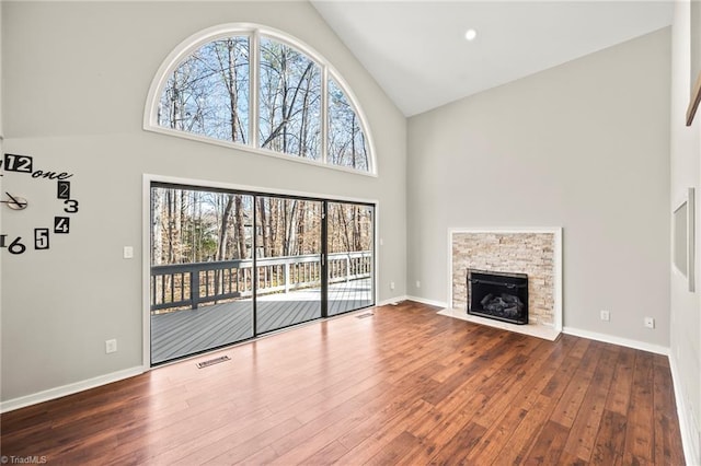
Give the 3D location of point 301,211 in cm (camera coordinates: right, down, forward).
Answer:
(-75, -33, 450)

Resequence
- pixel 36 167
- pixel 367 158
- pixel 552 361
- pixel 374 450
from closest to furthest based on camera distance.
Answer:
pixel 374 450
pixel 36 167
pixel 552 361
pixel 367 158

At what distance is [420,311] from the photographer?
5.16m

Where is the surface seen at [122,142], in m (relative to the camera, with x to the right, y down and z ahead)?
(-2.26, -0.89, 2.87)

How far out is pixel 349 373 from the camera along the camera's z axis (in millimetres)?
2938

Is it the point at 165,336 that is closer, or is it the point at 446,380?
the point at 446,380

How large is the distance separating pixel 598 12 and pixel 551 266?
3.17m

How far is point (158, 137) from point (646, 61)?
571cm

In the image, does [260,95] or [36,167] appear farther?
[260,95]

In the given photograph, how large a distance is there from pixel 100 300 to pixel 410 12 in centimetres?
510

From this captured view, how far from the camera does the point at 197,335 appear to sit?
3.66 metres

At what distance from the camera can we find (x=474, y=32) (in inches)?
160

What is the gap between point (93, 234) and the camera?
2.74 m

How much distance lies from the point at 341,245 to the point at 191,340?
2639mm

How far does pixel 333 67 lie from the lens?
4.88m

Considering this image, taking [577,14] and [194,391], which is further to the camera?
[577,14]

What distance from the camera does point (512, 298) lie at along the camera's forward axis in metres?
4.57

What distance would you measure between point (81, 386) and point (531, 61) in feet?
21.7

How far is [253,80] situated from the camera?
3.94 metres

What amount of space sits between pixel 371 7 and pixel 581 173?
3.75 m

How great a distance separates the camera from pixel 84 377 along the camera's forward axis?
268 centimetres

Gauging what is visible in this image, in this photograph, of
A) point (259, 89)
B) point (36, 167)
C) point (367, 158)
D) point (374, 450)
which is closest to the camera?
point (374, 450)

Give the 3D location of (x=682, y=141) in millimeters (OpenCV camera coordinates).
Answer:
(2732, -752, 2391)
